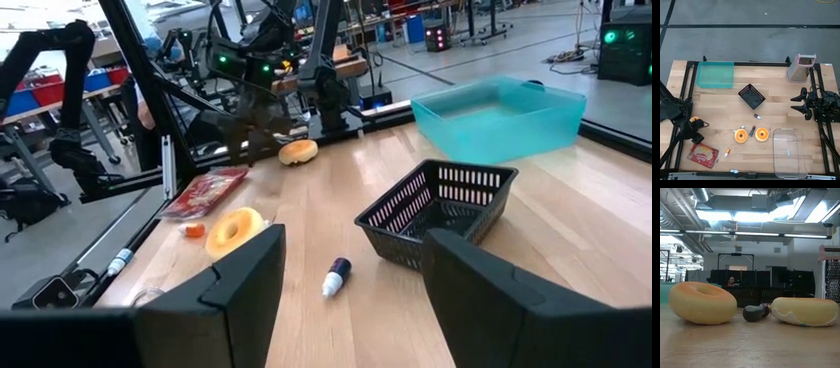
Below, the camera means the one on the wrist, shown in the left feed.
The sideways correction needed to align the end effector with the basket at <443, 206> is 0.139 m to the right.
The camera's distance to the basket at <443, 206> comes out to 0.415 m.
